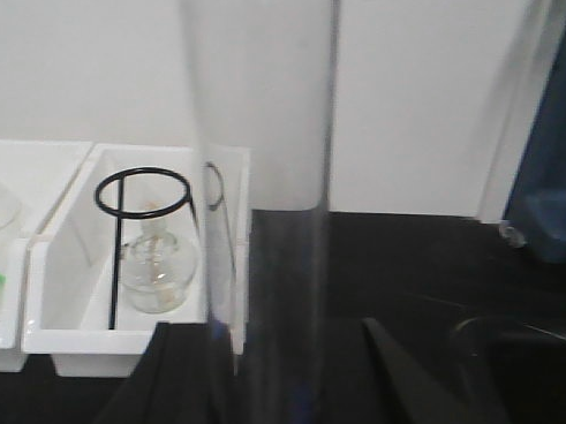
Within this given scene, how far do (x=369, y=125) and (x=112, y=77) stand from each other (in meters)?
0.286

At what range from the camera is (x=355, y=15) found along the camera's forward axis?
58.0 centimetres

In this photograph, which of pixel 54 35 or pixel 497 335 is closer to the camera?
pixel 497 335

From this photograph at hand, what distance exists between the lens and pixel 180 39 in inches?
23.20

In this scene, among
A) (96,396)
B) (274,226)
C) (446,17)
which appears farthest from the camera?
(446,17)

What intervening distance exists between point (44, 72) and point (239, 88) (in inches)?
23.59

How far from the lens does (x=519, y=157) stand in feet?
2.148

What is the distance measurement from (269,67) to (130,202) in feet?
1.533

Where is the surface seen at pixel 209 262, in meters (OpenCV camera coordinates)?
(-0.014, 0.009, 0.107)

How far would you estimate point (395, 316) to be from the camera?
553mm

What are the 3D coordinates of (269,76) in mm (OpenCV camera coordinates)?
(-2, -19, 80)

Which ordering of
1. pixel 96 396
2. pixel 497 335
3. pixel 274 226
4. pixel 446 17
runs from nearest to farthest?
1. pixel 274 226
2. pixel 96 396
3. pixel 497 335
4. pixel 446 17

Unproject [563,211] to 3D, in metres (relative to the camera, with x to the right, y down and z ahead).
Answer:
(0.301, -0.001, 0.633)

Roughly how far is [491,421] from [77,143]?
46.5 centimetres

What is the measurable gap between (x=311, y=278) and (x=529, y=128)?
61.4cm

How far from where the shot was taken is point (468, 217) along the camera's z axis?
2.322 ft

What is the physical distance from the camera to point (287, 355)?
92 millimetres

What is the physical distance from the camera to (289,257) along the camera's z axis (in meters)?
0.087

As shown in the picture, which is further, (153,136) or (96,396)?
(153,136)

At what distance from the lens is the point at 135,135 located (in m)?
0.650

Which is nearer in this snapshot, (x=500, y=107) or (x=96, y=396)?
(x=96, y=396)

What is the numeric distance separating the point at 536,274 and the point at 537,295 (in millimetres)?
34

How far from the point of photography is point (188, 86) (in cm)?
61.8
